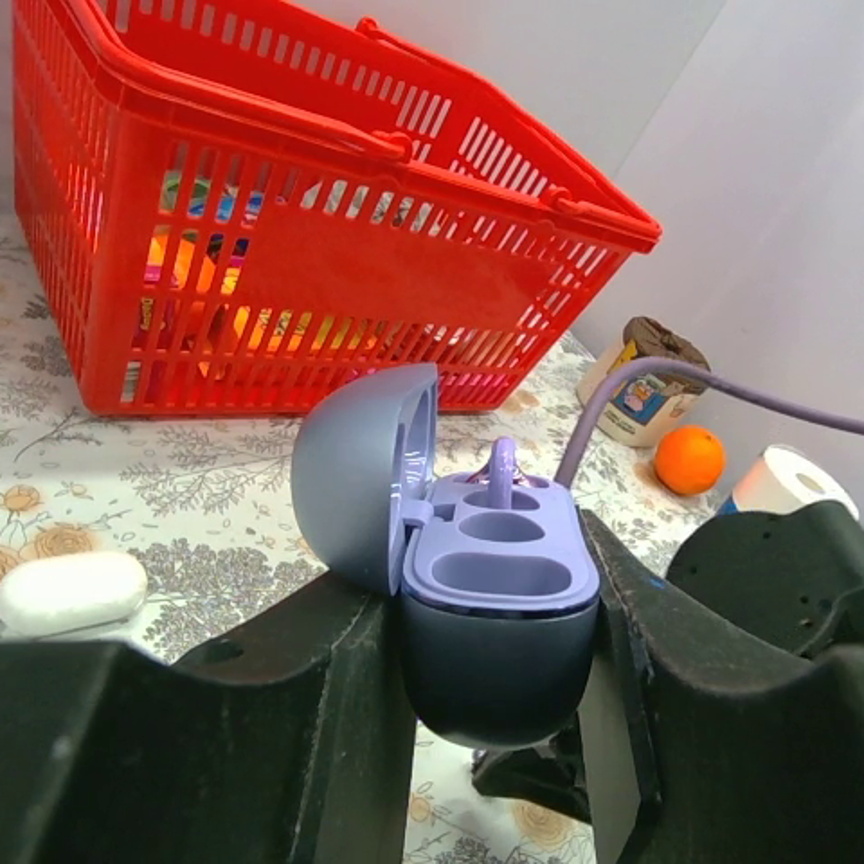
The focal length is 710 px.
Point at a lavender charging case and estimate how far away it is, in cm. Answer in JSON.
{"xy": [486, 566], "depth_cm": 9.9}
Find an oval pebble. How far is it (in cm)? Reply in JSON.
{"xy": [71, 593], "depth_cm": 34.5}
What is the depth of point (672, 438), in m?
0.78
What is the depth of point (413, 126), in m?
0.74
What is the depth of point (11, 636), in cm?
33.7
